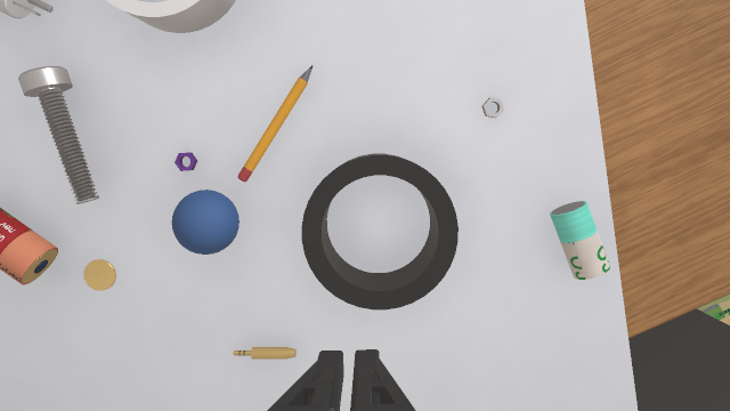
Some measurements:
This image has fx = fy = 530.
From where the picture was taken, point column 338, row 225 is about fifteen inches away.
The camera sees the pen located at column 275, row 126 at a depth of fifteen inches.
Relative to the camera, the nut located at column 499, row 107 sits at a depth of fifteen inches.
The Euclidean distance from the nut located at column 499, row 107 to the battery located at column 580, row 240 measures four inches.
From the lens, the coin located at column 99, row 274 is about sixteen inches away.
